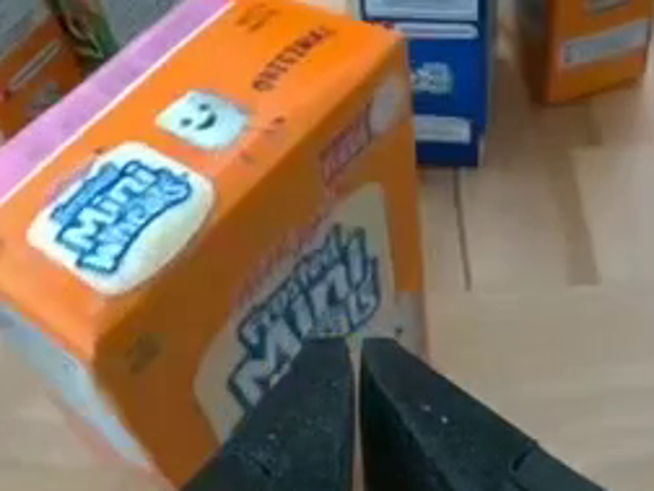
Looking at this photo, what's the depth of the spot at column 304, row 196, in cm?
13.1 cm

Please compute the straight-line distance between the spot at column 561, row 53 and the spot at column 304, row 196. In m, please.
0.225 m

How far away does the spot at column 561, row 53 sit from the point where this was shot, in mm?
325 mm

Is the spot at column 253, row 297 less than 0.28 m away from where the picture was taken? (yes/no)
yes

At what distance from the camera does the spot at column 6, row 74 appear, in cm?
29.0 cm

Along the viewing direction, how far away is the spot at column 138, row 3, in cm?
29.7 cm

